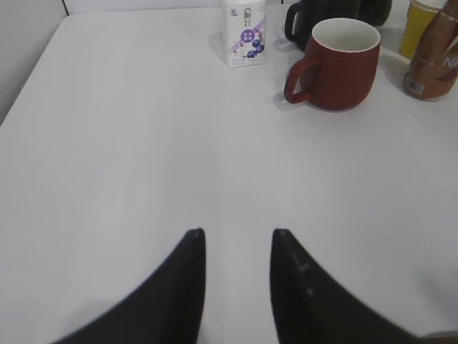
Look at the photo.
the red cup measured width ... 8.5 centimetres
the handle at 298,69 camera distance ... 40.7 centimetres
